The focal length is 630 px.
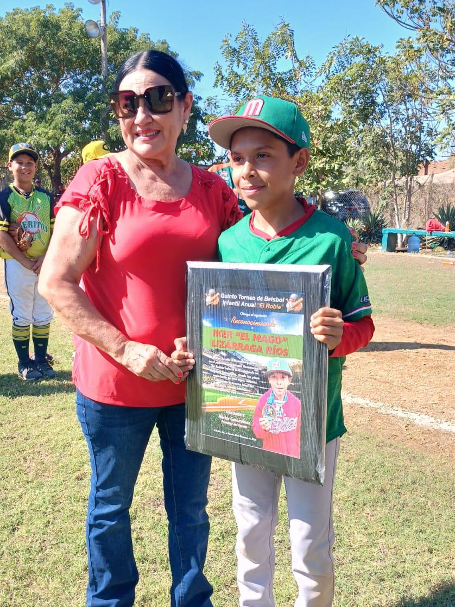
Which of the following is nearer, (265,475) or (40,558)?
(265,475)

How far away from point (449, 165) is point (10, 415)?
42.5 metres

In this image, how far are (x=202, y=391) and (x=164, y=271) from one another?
44cm

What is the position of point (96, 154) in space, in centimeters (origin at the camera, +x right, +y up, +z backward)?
(-121, 137, -583)

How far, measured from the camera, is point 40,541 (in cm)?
326

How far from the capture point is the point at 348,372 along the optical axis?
6.62 meters

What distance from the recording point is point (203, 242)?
226 cm

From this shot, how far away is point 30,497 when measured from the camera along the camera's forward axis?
12.3ft

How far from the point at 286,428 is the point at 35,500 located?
2307 mm

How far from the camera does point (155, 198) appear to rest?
2234mm

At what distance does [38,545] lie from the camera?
3.22m

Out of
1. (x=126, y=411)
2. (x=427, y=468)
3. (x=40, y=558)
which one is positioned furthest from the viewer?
(x=427, y=468)

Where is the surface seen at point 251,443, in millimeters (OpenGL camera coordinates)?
(81, -471, -2082)

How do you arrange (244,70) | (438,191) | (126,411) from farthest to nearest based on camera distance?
(438,191) → (244,70) → (126,411)

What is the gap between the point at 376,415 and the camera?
5.24 metres

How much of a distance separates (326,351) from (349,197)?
25.8 meters

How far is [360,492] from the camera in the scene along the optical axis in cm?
381

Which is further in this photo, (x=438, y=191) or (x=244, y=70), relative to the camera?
(x=438, y=191)

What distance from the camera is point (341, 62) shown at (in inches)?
481

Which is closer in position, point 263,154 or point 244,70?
point 263,154

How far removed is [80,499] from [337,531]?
1538 millimetres

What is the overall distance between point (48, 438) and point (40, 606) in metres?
2.09

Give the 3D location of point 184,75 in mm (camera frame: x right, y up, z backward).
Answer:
(-160, 839, -2367)
